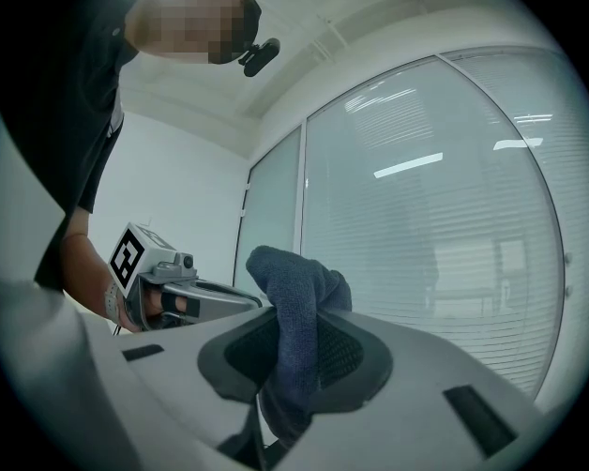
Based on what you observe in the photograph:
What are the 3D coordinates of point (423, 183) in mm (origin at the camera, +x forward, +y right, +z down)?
(377, 450, -181)

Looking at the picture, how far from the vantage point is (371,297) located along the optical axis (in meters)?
0.455

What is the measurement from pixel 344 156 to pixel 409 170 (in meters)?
0.337

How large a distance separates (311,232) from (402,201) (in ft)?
1.435

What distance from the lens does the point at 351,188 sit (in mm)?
602

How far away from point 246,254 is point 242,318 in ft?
4.106

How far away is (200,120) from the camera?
1.286 meters

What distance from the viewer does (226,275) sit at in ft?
4.450

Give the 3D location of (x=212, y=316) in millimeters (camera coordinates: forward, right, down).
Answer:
(115, -79, 78)

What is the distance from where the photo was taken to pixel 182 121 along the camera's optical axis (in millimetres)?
1153

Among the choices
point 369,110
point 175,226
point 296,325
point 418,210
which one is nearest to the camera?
point 296,325

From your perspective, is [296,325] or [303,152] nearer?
[296,325]

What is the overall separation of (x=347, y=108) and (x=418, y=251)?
3.000ft

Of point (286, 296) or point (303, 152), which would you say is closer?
point (286, 296)

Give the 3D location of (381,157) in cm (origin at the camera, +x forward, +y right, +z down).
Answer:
(50.8, 37.3, -33.7)

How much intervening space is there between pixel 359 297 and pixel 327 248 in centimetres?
25.5

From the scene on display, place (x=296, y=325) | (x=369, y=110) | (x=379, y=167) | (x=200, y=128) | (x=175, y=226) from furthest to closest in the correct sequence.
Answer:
1. (x=200, y=128)
2. (x=175, y=226)
3. (x=369, y=110)
4. (x=379, y=167)
5. (x=296, y=325)

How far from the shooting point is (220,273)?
52.18 inches

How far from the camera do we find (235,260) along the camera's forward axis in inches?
55.98

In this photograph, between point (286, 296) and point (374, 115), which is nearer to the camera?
point (286, 296)

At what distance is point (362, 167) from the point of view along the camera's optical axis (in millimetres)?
571

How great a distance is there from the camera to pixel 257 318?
78 millimetres

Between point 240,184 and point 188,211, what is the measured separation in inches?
26.47
